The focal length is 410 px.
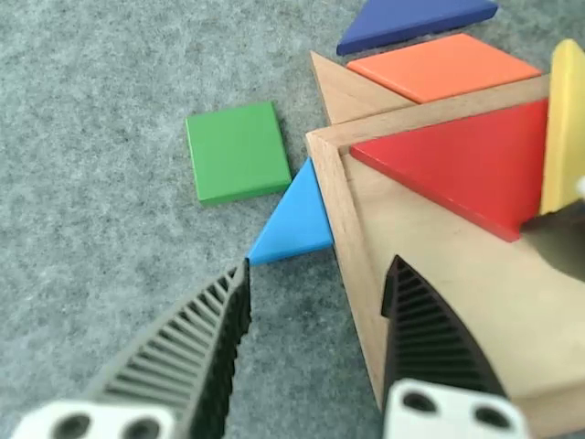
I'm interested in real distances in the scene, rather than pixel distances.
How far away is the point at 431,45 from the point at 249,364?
0.132 metres

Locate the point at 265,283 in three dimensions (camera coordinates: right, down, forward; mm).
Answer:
(-6, 23, 138)

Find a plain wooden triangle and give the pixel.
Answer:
(352, 91)

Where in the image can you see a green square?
[239, 151]

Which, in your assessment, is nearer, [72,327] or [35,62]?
[72,327]

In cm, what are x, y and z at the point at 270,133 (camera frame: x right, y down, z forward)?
(-0.4, -2.8, 14.3)

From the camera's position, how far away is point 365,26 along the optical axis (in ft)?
0.528

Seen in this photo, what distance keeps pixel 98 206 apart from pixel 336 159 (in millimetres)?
82

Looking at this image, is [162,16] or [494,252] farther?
[162,16]

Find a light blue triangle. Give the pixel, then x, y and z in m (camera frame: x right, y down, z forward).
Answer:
(298, 224), at (0.005, 0.003, 0.132)

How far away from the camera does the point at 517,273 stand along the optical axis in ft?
0.447

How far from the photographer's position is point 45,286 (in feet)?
0.444

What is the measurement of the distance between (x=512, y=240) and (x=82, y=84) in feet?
0.525

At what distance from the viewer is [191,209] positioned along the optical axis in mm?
142

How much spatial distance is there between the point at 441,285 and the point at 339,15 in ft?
0.360

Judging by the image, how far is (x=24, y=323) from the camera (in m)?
0.133

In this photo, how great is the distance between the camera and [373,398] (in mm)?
132

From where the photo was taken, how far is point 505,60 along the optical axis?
0.155 metres

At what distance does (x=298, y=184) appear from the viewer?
0.136m

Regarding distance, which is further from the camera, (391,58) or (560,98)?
(391,58)
